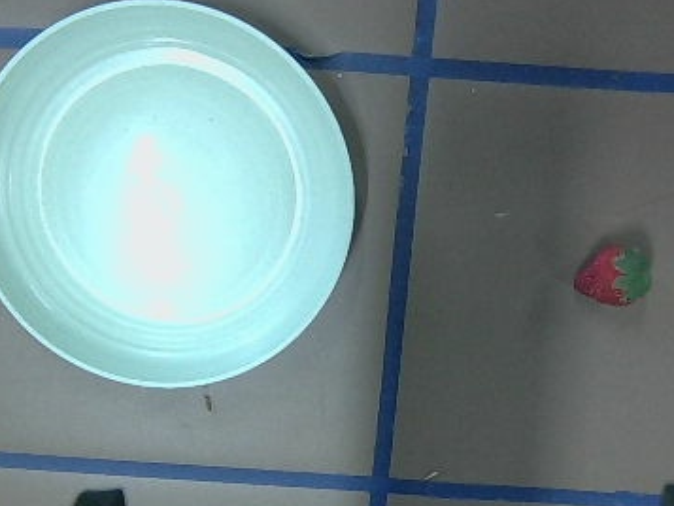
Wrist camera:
camera to the spot at pixel (x=180, y=116) distance pls
Use inches. Digits only.

17.9

The spot at pixel (x=486, y=308) from the spot at pixel (x=153, y=348), distance? Use inches. Digits only.

7.2

Let me know the depth of the spot at pixel (x=116, y=416). Use inches. Digits only.

19.6

Checking: how far is the spot at pixel (x=116, y=416) from the spot at pixel (x=401, y=114)? Use inches. Digits only.

9.1

How much distance separates the camera from the spot at pixel (x=486, y=308)? Use inches. Digits only.

19.0

From where this photo was taken, how far away is the spot at pixel (x=542, y=255)? Use inches. Digits only.

18.8

